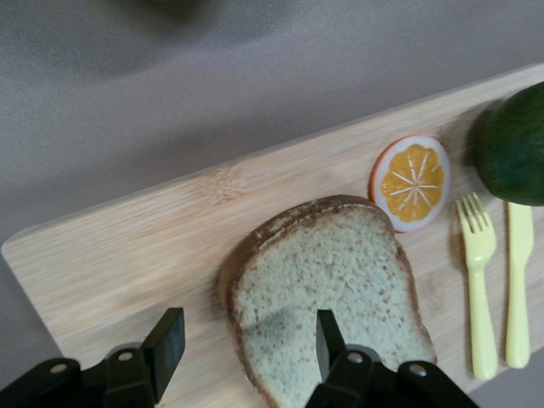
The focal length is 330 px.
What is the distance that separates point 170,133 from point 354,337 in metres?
0.150

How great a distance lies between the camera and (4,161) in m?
0.143

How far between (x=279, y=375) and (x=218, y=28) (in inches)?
7.13

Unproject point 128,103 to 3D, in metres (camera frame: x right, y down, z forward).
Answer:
(-0.068, -0.048, 0.153)

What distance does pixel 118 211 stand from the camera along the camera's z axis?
0.151 m

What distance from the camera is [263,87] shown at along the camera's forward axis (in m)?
0.171

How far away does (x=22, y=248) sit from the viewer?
0.143 meters

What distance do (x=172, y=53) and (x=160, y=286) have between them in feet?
0.369

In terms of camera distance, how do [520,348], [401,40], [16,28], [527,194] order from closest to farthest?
1. [16,28]
2. [527,194]
3. [401,40]
4. [520,348]

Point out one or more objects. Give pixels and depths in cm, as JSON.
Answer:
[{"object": "orange slice", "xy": [410, 182], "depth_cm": 19.5}, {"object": "cutting board", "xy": [136, 246], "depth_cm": 15.7}]

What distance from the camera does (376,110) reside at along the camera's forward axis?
0.195 metres

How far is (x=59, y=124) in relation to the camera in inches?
5.77

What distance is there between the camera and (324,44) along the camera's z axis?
0.177m

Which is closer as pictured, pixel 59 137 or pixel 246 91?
pixel 59 137

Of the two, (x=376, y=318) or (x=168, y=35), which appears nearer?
(x=168, y=35)

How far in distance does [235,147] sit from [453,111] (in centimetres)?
13.5

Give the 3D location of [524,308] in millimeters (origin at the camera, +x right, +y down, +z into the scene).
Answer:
(195, 81, 253)

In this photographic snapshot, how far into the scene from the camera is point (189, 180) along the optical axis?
159 millimetres
